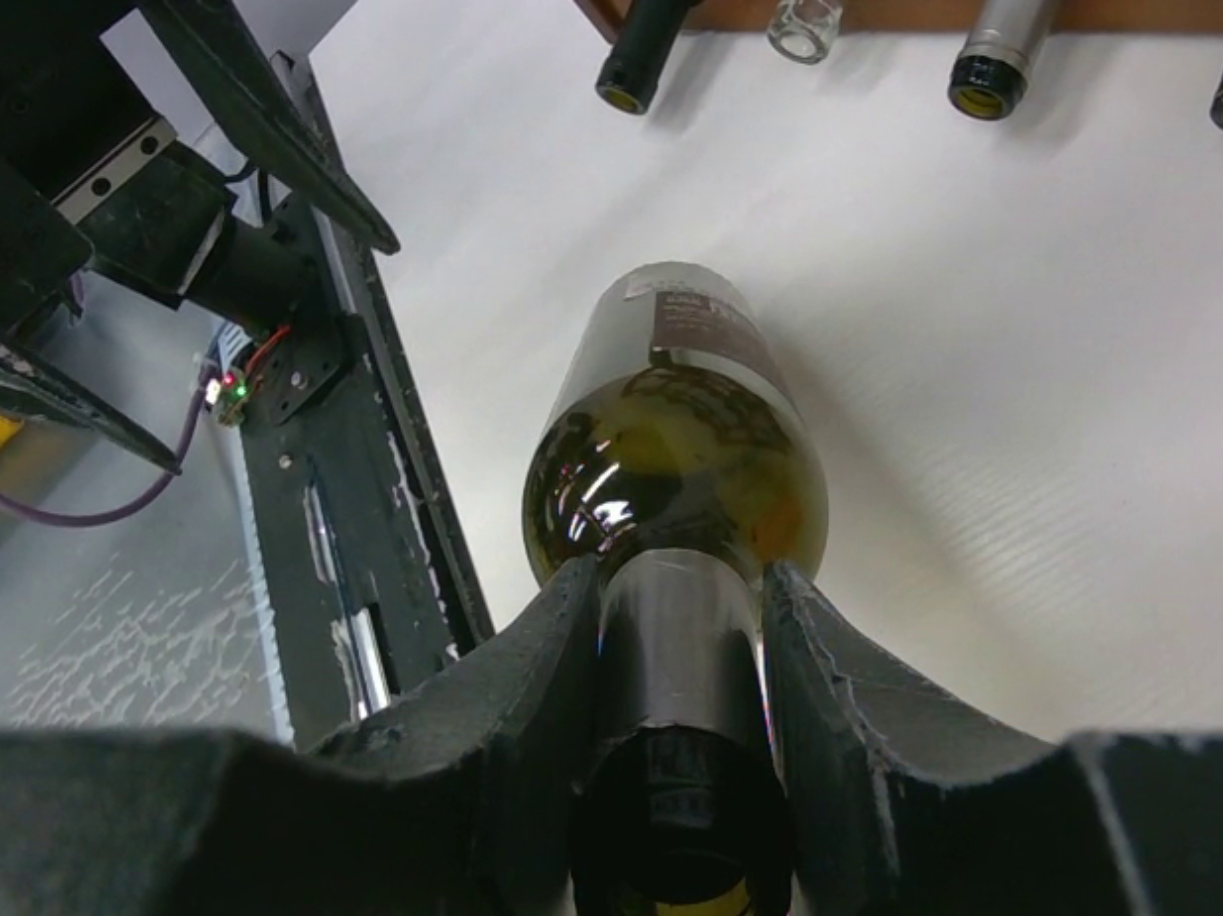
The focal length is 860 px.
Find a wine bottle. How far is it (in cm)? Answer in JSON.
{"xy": [992, 78], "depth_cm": 31.6}
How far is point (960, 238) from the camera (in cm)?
34.5
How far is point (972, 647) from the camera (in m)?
0.293
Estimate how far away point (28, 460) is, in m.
0.739
